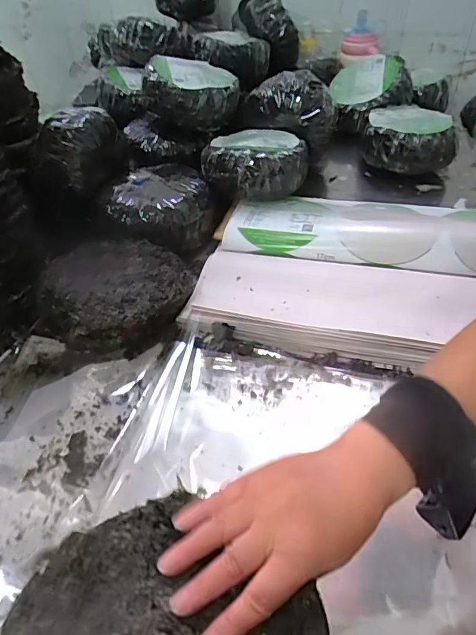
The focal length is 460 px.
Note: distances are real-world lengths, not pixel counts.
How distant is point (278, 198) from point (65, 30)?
54.66 inches

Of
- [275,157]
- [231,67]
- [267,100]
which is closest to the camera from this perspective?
[275,157]

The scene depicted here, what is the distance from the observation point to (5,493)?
480mm

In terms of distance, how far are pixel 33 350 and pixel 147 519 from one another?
36.1cm

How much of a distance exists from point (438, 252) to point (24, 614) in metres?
0.644

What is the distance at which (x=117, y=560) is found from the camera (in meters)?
0.321

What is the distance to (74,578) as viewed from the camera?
31.3 centimetres

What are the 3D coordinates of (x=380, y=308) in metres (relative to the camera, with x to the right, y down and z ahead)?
(0.197, -0.013, 0.628)

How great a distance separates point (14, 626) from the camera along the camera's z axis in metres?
0.295

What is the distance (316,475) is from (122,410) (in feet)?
0.985

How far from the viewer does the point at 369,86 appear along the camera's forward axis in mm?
1027

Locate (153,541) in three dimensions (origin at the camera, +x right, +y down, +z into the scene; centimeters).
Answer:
(-5.9, 15.5, 32.9)

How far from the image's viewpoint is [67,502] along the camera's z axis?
0.471 m

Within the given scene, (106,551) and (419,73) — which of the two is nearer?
(106,551)

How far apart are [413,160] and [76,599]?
89.2 cm

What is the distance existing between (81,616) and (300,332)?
39.8 centimetres

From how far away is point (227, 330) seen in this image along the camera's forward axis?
61.7cm

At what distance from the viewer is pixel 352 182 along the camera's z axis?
952 mm

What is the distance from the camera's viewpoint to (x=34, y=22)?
1636 mm

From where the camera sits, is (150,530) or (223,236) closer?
(150,530)

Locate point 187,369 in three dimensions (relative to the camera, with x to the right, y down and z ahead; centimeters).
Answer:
(-6.5, 6.5, 58.6)

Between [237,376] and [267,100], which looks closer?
[237,376]

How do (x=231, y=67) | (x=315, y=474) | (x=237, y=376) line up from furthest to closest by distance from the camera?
(x=231, y=67)
(x=237, y=376)
(x=315, y=474)
